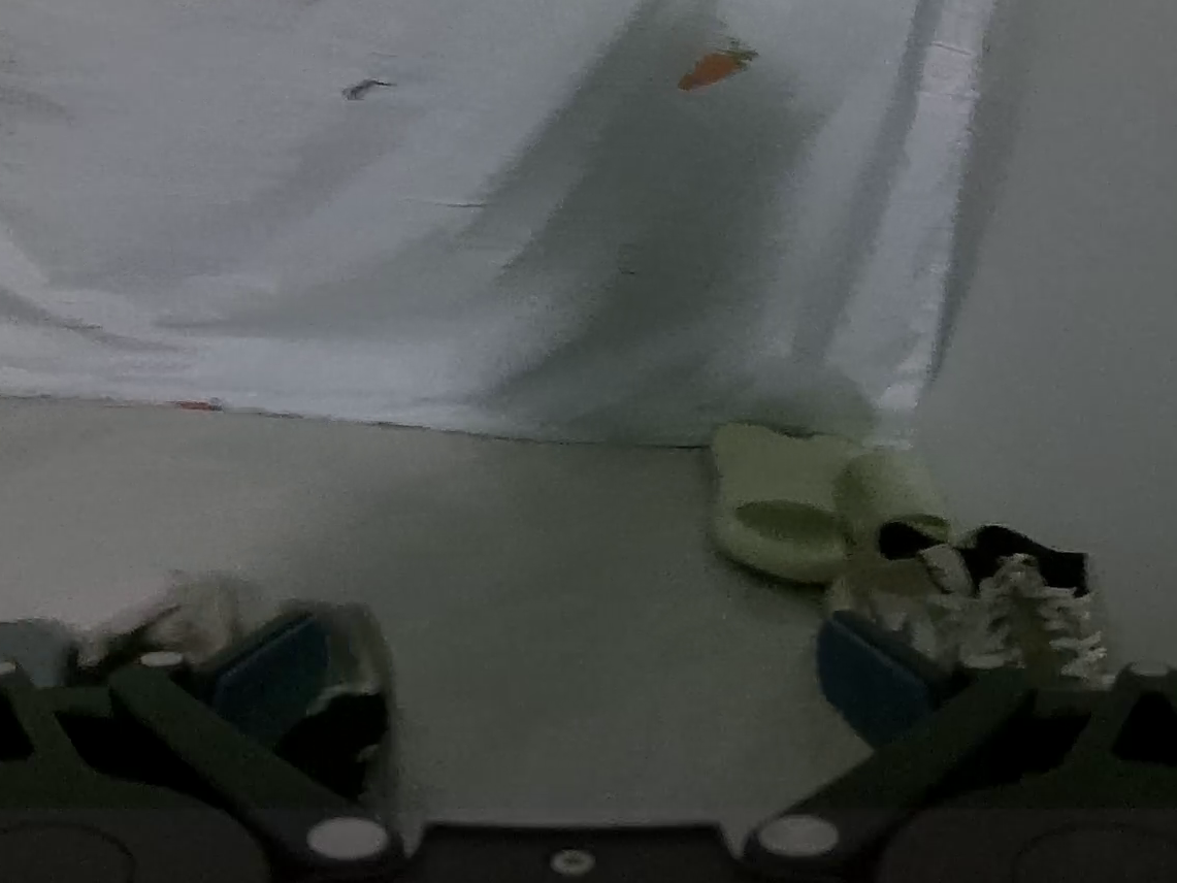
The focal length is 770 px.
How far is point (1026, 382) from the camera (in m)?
0.570
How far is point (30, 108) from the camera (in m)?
0.533
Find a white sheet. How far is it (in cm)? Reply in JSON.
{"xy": [48, 58], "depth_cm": 51.6}
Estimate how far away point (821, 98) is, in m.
0.637
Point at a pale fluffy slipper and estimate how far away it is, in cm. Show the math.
Location: (777, 523)
Edges: (716, 498), (837, 509)
Apparent size = √((837 − 716)² + (509 − 498)²) = 121 px
True size ≈ 10.2 cm
Distance = focal length × true size ÷ apparent size = 770 × 10.2 ÷ 121 = 64.9 cm
